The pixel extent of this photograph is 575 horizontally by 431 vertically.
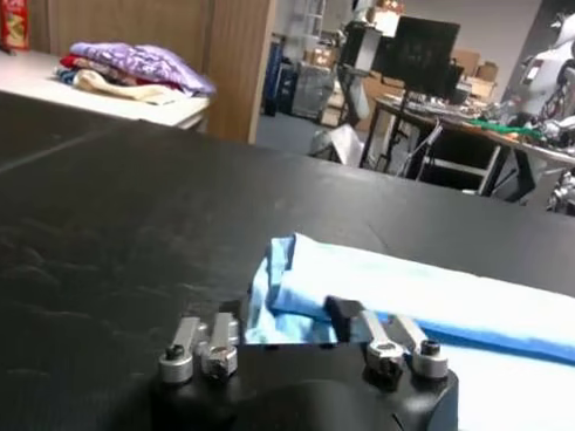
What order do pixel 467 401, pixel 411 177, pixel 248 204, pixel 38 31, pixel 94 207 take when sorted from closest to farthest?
pixel 467 401 → pixel 94 207 → pixel 248 204 → pixel 38 31 → pixel 411 177

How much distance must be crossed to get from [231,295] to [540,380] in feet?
0.601

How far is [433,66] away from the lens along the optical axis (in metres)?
2.026

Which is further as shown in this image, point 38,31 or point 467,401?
point 38,31

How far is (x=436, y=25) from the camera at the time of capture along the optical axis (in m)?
1.980

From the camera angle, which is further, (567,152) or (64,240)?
(567,152)

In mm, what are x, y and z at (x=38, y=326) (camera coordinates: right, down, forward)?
(-117, 52, 175)

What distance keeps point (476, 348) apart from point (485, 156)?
4.224m

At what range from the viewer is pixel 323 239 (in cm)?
34.0

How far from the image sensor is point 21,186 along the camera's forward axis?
0.983ft

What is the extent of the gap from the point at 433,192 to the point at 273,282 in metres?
0.399

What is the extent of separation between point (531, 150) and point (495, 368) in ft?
5.331

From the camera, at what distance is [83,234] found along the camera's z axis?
10.07 inches

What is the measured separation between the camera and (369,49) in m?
2.867

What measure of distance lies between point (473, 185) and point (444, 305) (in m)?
4.132

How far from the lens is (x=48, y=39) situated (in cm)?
118.2

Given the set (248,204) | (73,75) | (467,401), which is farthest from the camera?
(73,75)

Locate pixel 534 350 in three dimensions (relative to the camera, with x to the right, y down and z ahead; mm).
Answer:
(152, 83, 240)

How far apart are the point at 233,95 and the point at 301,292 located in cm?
94.2

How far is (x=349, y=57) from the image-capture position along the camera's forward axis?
2926 mm

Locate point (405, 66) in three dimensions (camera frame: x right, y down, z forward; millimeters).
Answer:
(641, -811, 2107)

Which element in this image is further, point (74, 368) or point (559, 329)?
point (559, 329)

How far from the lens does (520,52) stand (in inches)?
242.79
